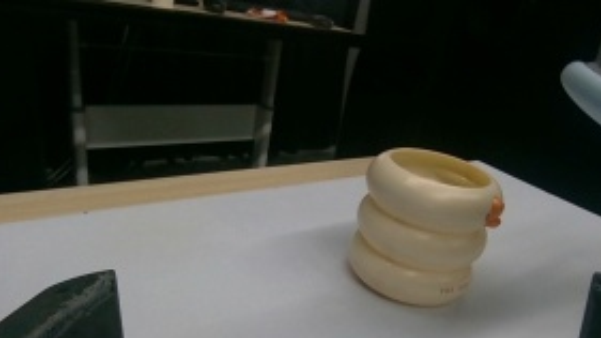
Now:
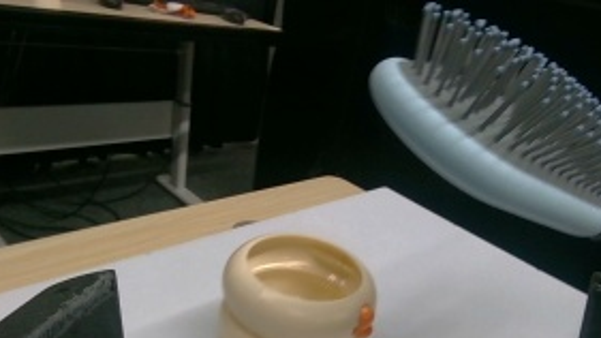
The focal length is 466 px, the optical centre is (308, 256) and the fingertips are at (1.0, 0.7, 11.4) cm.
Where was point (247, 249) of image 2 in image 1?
[388, 154]
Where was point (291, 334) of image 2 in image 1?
[431, 217]
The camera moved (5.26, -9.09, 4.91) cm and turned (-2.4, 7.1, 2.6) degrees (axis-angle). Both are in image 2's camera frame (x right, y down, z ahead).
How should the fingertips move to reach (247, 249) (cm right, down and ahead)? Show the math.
In image 1: (388, 154)
Lens distortion: small
Without the rotation = (388, 154) rotated by (2.4, -7.1, -2.6) degrees = (325, 133)
Shift in y = 133 - 249 = -116 px
Pixels from centre = 133 - 256 = -123 px
Depth = (focal length * move down - pixels from centre * move ahead) / shift = (466 * (-9.09) - (-123) * 4.91) / (-116) = (-4235.94 - (-603.93)) / (-116) = -3632.01 / (-116) = 31.3 cm
Right of the camera = (x - centre x) * depth / focal length = (247 - 308) * 31.3 / 466 = -4.1 cm
Down from the camera = (y - centre y) * depth / focal length = (249 - 256) * 31.3 / 466 = -0.5 cm
From the fingertips = (right, down, depth) - fingertips = (-4.1, -0.5, 31.3) - (1.0, 0.7, 11.4) = (-5.1, -1.2, 19.9) cm
Between the fingers? no
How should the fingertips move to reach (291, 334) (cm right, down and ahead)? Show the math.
In image 1: (431, 217)
Lens distortion: small
Without the rotation = (431, 217) rotated by (2.4, -7.1, -2.6) degrees = (369, 194)
Shift in y = 194 - 334 = -140 px
Pixels from centre = 194 - 256 = -62 px
Depth = (focal length * move down - pixels from centre * move ahead) / shift = (466 * (-9.09) - (-62) * 4.91) / (-140) = (-4235.94 - (-304.42)) / (-140) = -3931.52 / (-140) = 28.1 cm
Right of the camera = (x - centre x) * depth / focal length = (291 - 308) * 28.1 / 466 = -1.0 cm
Down from the camera = (y - centre y) * depth / focal length = (334 - 256) * 28.1 / 466 = 4.7 cm
From the fingertips = (right, down, depth) - fingertips = (-1.0, 4.7, 28.1) - (1.0, 0.7, 11.4) = (-2.0, 4.0, 16.7) cm
Between the fingers? no
